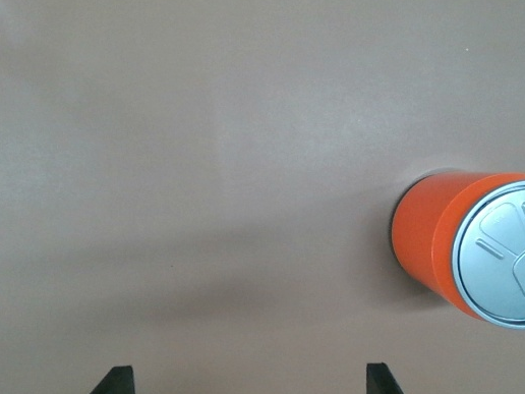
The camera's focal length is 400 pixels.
The separation between the fingertips and the large orange can measures 0.366 metres.
